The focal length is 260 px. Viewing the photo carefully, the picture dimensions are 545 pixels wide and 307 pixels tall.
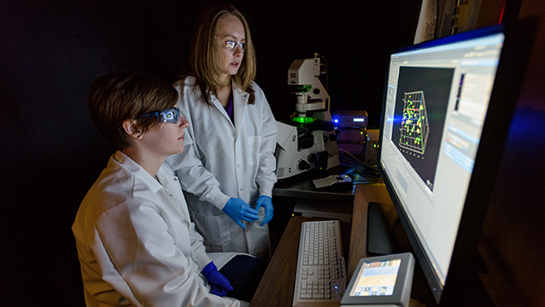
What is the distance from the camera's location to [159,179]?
1111 mm

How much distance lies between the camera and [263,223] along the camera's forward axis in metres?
1.57

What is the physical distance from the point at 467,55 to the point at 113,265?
40.3 inches

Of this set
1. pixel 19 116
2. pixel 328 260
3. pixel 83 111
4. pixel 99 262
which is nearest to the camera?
pixel 99 262

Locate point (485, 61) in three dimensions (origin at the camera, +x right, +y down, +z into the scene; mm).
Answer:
(319, -138, 380)

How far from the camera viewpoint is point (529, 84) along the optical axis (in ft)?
2.01

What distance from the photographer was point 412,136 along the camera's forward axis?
2.38 feet

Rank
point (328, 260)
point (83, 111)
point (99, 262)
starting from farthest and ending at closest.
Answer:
point (83, 111) → point (328, 260) → point (99, 262)

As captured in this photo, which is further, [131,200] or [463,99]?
[131,200]

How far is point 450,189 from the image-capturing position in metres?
0.49

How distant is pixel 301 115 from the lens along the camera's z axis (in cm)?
186

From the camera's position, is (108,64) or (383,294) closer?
(383,294)

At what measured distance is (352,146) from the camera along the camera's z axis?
6.33ft

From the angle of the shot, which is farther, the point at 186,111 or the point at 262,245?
the point at 262,245

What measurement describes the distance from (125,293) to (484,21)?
1.46 metres

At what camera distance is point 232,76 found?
153cm

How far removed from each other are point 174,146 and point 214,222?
667 millimetres

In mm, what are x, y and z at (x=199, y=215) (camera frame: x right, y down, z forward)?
(-440, 375, 1556)

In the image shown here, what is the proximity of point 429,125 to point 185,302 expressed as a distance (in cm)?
86

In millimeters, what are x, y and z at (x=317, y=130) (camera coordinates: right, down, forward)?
(310, -159, 1754)

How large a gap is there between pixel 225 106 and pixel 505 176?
1.28m

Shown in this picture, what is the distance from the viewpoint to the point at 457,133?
466mm

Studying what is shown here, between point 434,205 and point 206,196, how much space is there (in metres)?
1.11
